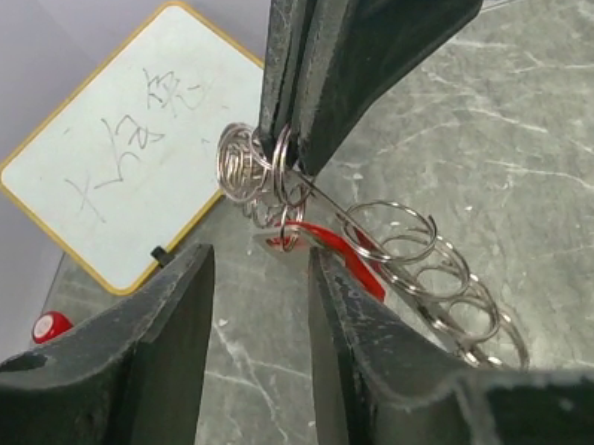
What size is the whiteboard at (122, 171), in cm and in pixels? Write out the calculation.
Physical size ≈ 29.6 cm
Edges: (55, 241), (240, 49)
Size in the image = √((240 − 55)² + (241 − 49)²) = 267 px
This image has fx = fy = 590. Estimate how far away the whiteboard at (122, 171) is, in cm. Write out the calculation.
Distance from the camera = focal length × physical size ÷ size in the image = 590 × 29.6 ÷ 267 = 65.4 cm
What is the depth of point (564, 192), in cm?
47.1
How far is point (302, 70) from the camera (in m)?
0.130
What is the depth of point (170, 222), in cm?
62.2
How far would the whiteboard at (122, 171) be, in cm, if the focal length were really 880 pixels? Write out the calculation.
Distance from the camera = focal length × physical size ÷ size in the image = 880 × 29.6 ÷ 267 = 97.6 cm
